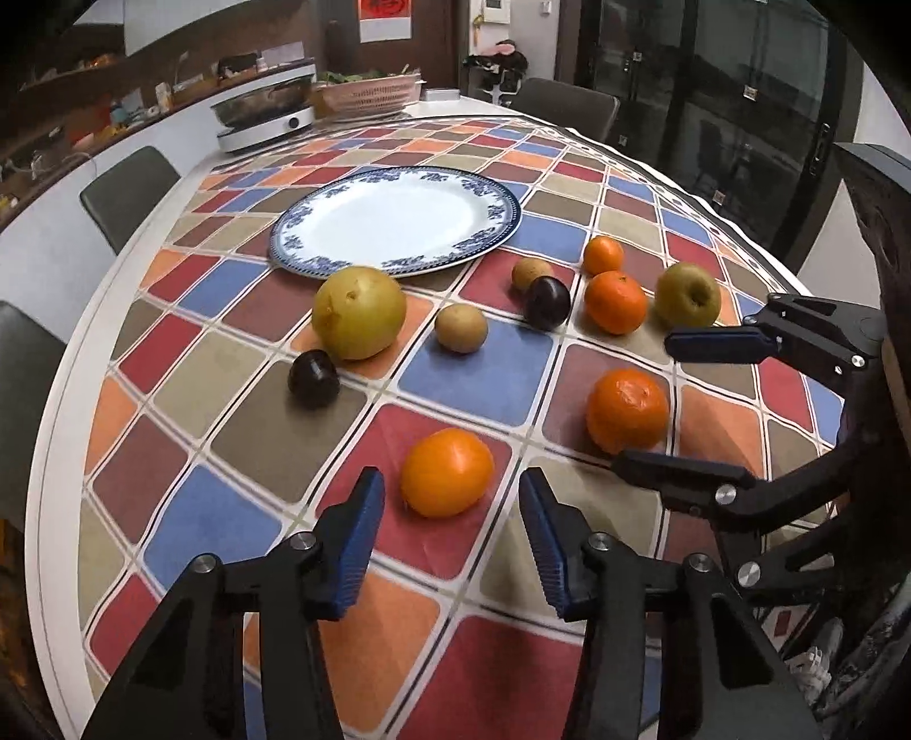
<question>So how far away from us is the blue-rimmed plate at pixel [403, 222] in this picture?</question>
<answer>26.8cm.</answer>
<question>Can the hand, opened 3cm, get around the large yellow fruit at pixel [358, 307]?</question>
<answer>No.</answer>
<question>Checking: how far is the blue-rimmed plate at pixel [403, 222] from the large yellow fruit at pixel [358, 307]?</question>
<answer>15.5cm.</answer>
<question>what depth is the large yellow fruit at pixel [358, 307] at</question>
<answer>15.0cm.</answer>
